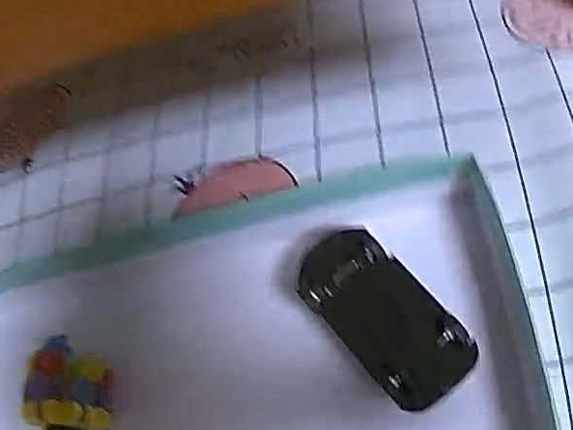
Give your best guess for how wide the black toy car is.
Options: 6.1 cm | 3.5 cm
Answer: 3.5 cm
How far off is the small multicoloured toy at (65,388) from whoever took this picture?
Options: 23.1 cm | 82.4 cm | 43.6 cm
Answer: 23.1 cm
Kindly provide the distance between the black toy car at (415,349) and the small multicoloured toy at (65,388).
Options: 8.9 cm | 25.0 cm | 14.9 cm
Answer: 14.9 cm
